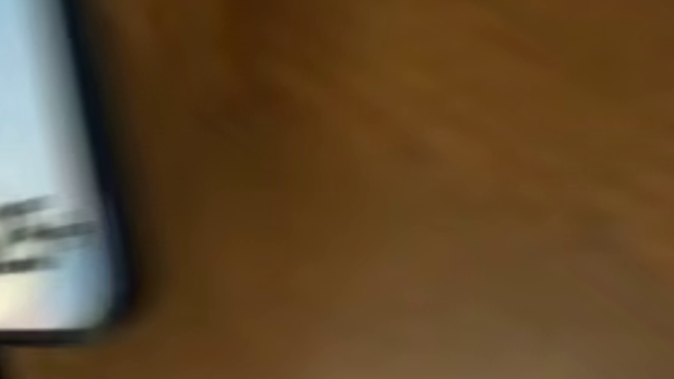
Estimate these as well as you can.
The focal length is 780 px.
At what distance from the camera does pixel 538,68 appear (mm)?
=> 317 millimetres
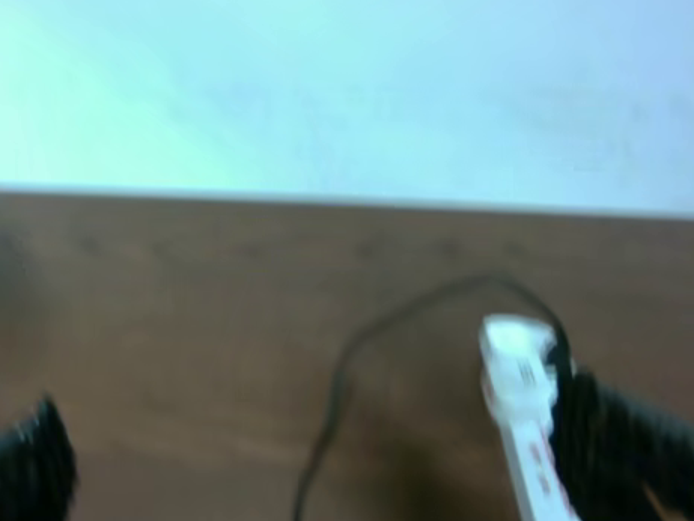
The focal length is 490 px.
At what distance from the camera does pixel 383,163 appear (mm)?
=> 591 millimetres
